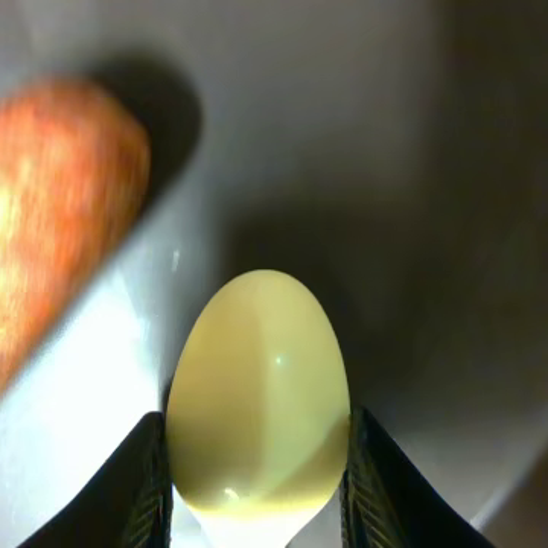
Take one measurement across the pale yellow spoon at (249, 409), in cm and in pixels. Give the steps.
Physical size ≈ 3.3 cm
Edge pixels: (168, 409), (349, 409)
Size in pixels = 349 - 168 = 181 px
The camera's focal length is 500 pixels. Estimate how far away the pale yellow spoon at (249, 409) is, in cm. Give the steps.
Depth = focal length · physical size / size in pixels = 500 · 3.3 / 181 = 9.1 cm
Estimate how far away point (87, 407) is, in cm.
10.0
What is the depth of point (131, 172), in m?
0.069
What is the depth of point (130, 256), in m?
0.091
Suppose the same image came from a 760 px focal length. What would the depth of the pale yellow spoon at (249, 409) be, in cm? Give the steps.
Depth = focal length · physical size / size in pixels = 760 · 3.3 / 181 = 13.9 cm
